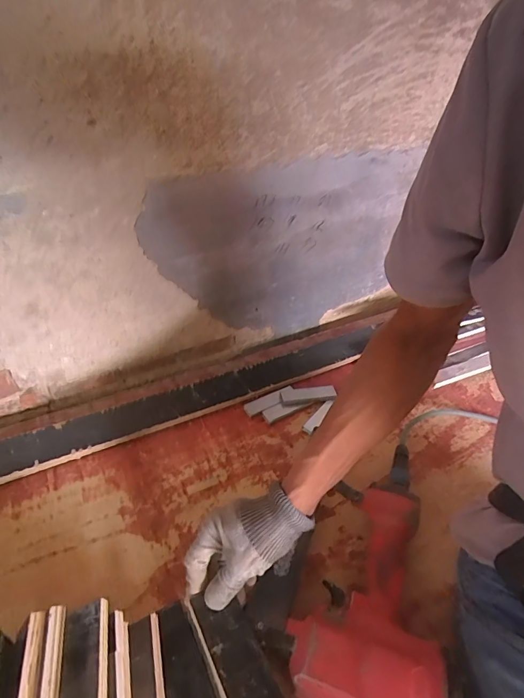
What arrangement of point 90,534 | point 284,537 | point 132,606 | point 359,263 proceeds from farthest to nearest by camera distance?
point 359,263 → point 90,534 → point 132,606 → point 284,537

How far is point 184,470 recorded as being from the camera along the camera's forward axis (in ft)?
1.89

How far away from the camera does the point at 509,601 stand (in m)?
0.35

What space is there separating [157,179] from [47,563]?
0.53 metres

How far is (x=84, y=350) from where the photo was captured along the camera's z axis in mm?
649

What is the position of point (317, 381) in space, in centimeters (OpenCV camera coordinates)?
(11.1, 6.5, 74.7)

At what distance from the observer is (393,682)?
0.34 meters

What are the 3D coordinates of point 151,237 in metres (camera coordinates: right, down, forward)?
(-0.171, -0.173, 0.580)

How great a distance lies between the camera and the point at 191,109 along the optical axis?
0.49 m

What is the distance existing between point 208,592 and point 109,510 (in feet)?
0.68

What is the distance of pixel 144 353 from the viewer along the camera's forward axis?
2.342 feet

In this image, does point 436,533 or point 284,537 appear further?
point 436,533

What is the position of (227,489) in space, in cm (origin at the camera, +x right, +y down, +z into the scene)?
(-5.1, 21.0, 55.8)

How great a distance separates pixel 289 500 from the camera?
0.38 m

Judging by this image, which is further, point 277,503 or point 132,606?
point 132,606

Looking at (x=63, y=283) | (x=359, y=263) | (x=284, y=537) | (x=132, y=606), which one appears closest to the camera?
(x=284, y=537)

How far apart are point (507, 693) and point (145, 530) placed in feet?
1.35

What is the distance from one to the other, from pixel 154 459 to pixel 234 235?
15.80 inches

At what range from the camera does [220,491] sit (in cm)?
55.5

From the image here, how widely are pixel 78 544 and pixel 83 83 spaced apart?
1.679 ft

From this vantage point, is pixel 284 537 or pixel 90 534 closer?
pixel 284 537

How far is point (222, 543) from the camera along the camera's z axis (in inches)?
15.07

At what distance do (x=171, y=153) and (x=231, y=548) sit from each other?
52.4 centimetres
